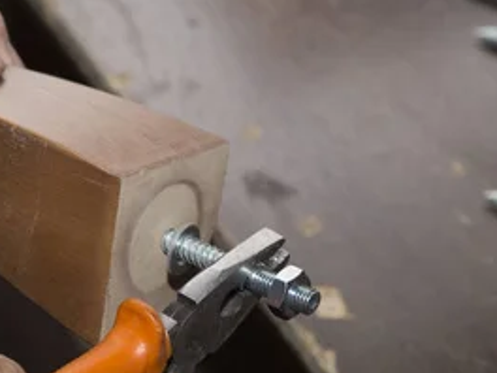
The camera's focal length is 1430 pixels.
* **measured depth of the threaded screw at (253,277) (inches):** 19
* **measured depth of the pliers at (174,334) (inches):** 18
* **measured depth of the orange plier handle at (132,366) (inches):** 18
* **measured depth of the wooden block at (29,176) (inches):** 19
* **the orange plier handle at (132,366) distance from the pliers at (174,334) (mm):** 18
